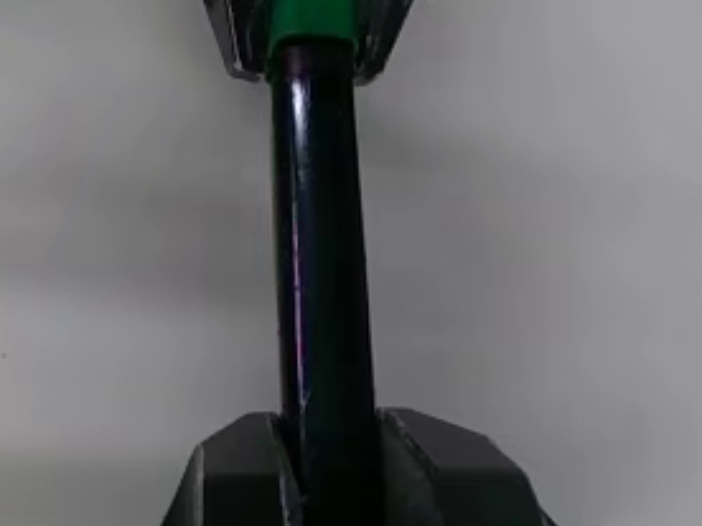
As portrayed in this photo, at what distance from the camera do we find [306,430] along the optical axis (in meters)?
0.092

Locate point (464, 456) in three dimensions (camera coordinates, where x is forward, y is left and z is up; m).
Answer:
(0.082, -0.009, -0.016)

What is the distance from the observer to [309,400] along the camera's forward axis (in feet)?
0.305

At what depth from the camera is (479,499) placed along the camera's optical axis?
0.075 meters

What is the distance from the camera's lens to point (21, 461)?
6.42 inches

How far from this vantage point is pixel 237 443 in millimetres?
87

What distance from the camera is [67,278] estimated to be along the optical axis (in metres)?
0.179

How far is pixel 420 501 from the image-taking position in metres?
0.077

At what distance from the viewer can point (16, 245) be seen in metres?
0.177

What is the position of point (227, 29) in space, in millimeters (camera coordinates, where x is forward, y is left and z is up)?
(105, 13, 24)

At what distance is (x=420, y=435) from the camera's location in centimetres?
8.7

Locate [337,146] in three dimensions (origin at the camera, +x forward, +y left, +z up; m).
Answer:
(0.102, 0.002, 0.011)
